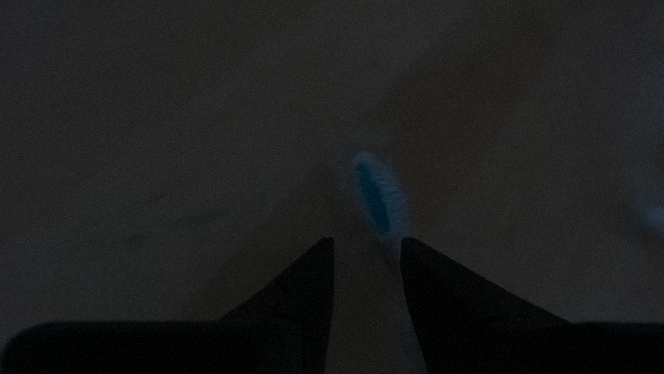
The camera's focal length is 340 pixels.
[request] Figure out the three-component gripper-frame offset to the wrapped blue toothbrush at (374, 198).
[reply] Right by 0.2 inches / up by 0.5 inches / forward by 0.5 inches.
